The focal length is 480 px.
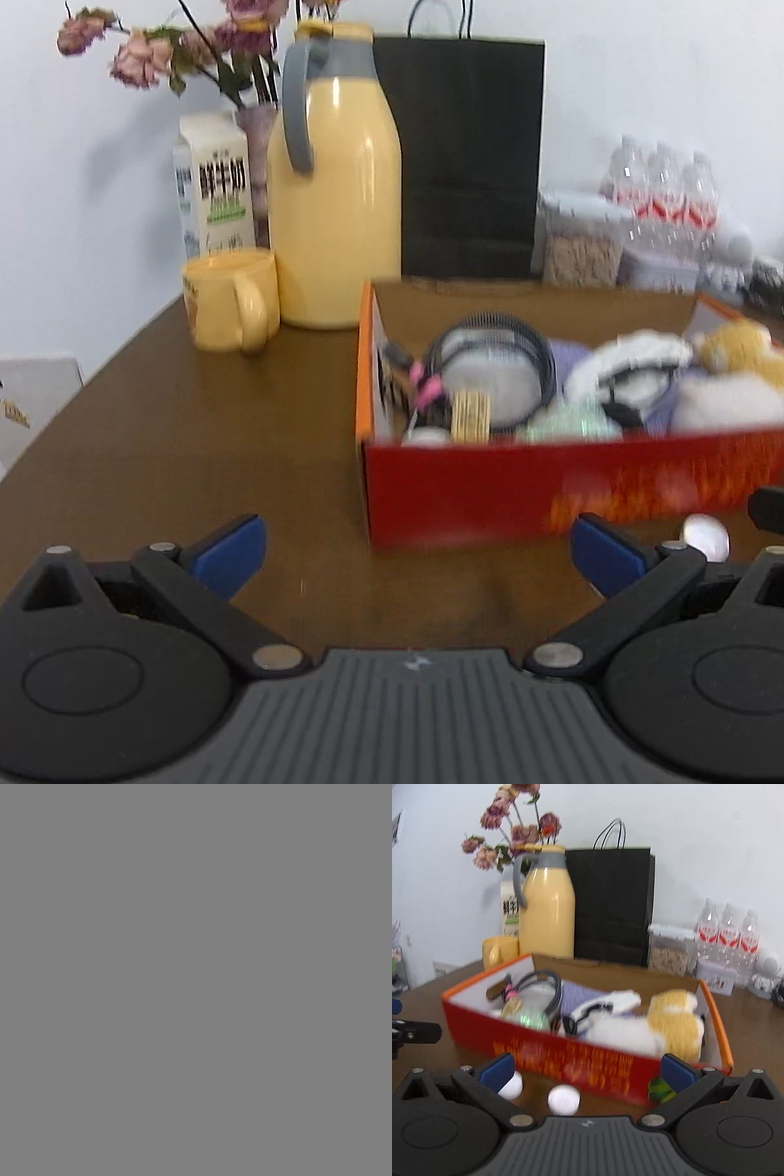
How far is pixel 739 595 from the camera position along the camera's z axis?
0.063m

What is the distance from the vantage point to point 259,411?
0.353 metres

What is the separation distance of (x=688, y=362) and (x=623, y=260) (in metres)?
0.353

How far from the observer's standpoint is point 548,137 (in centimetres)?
59.8

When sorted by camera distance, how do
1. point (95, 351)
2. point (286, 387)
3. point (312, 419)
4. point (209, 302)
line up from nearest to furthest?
1. point (312, 419)
2. point (286, 387)
3. point (209, 302)
4. point (95, 351)

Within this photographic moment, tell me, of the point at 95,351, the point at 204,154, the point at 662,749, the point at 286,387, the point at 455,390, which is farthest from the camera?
the point at 95,351

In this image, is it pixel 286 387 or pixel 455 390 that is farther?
pixel 286 387

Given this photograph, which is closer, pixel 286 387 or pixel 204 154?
pixel 286 387

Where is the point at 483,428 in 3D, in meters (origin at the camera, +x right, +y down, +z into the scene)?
(0.052, 0.021, 0.273)

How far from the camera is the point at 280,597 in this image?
8.26 inches

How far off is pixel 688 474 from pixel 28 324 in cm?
108.5

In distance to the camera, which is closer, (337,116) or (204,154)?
(337,116)

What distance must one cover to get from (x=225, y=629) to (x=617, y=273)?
2.203 feet

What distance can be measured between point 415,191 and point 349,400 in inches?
12.70

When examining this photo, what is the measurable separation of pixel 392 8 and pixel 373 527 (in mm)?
666

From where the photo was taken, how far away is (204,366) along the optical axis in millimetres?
417

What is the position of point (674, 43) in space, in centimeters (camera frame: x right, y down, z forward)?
(42.3, -54.0, 49.0)

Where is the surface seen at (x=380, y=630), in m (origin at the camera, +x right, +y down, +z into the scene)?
(-0.006, 0.106, 0.194)

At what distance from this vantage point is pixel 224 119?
0.484 metres

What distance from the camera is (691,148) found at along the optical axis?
0.575m

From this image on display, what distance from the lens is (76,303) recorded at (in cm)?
75.3

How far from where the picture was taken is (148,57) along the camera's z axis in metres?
0.361

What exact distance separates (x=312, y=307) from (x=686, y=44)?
699 millimetres
